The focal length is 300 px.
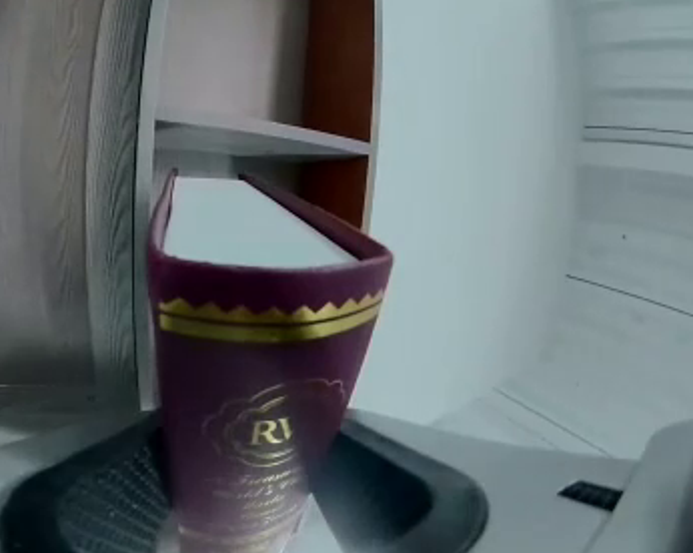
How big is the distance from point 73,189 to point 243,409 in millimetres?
326

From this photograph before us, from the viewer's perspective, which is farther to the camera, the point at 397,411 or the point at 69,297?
the point at 397,411

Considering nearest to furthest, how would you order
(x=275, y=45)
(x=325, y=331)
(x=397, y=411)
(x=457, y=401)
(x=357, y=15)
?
1. (x=325, y=331)
2. (x=357, y=15)
3. (x=275, y=45)
4. (x=397, y=411)
5. (x=457, y=401)

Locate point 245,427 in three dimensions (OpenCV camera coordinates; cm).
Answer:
(-2.2, 3.7, 6.6)

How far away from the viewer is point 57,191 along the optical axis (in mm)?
211

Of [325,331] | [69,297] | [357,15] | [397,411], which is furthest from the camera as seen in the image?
[397,411]

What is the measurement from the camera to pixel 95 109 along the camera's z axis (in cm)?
20.7

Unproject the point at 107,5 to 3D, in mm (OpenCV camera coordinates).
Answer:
(-224, -294, 179)

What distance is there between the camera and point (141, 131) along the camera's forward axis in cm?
16.1

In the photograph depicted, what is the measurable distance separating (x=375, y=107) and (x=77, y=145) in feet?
1.043

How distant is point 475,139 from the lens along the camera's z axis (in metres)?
0.716

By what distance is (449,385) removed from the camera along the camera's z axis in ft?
3.191

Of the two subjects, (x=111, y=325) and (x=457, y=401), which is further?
(x=457, y=401)

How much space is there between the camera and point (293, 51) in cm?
34.6

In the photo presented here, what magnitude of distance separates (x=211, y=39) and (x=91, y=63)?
14.6cm

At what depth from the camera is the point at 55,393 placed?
23.4cm

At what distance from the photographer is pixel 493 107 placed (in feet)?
2.469

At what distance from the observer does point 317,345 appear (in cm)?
6.3

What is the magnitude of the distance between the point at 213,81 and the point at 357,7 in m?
0.191

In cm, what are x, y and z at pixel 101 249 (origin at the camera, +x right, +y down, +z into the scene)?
(-25.3, -2.8, 24.6)

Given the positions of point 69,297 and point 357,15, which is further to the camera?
point 357,15

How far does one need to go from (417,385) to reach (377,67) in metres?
0.755

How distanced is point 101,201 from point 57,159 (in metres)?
0.071
